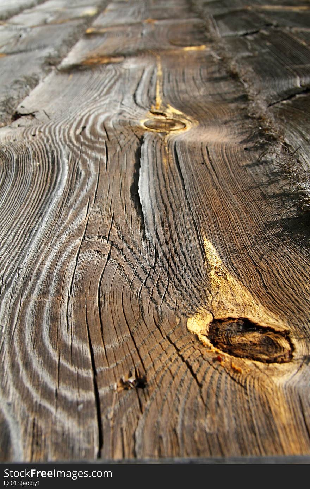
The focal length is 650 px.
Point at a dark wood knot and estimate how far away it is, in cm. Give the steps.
Pixel: (250, 340)
Opposite edges: (208, 329), (292, 352)
Size in the image = sqrt((292 - 208)^2 + (352 - 329)^2) = 87 px
Real size ≈ 3.9 cm
Depth = focal length * real size / size in the image = 650 * 3.9 / 87 = 29.1 cm
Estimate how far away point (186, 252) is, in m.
0.34
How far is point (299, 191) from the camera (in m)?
0.37
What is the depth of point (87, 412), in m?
0.27
